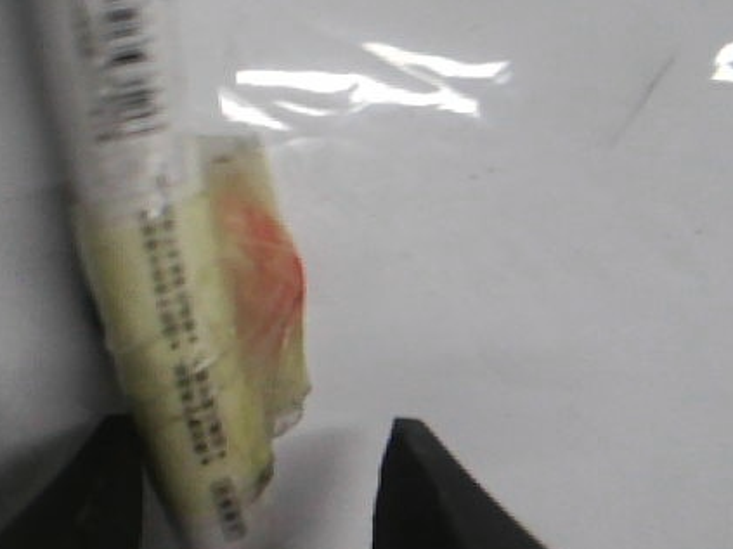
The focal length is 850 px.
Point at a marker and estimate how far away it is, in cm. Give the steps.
Location: (144, 222)
Edges: (90, 284), (217, 257)
Span in pixels = sqrt((217 - 90)^2 + (284 - 257)^2) = 130 px
Physical span: about 1.6 cm
Distance = focal length * physical span / span in pixels = 850 * 1.6 / 130 = 10.5 cm
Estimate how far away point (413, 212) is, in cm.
13.1
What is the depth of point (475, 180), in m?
0.132
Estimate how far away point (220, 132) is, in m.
0.119
